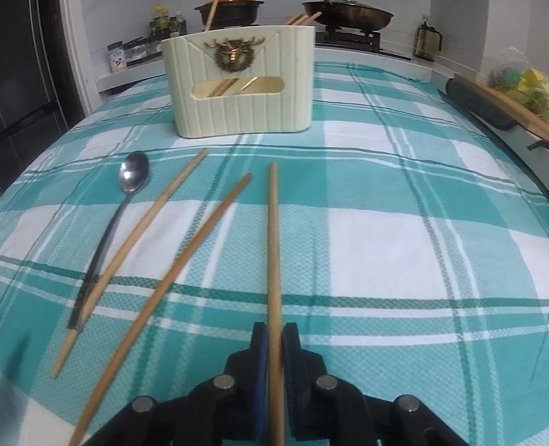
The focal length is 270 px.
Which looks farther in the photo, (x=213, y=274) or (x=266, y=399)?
(x=213, y=274)

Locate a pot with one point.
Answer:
(231,7)

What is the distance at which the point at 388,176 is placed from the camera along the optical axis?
8.66 inches

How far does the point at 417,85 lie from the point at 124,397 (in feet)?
2.552

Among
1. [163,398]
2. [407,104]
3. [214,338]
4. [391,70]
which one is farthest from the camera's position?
[391,70]

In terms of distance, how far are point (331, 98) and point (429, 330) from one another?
1.231 feet

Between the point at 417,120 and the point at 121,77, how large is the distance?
80.2 centimetres

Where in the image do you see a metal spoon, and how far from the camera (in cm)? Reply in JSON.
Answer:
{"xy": [132, 173], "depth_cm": 21.3}

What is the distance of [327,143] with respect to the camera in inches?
10.37

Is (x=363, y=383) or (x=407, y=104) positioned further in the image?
(x=407, y=104)

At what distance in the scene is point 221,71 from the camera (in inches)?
9.11

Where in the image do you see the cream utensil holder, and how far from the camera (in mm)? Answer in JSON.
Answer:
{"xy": [242, 85], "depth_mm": 244}

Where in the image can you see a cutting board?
(506, 103)

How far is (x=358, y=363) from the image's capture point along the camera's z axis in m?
0.106

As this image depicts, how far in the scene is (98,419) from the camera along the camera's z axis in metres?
0.080

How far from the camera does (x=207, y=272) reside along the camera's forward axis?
14.7cm

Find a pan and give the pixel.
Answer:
[348,15]

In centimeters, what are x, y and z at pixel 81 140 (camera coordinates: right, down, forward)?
(-32.3, -15.3, 34.6)

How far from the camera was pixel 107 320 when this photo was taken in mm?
122

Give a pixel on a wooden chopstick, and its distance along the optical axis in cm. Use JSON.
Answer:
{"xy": [274, 254], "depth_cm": 15.4}

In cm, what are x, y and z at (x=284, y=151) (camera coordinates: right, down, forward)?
(1.0, -6.9, 24.9)

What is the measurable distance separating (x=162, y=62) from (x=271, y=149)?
0.622 meters

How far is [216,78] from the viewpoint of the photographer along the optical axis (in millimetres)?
236
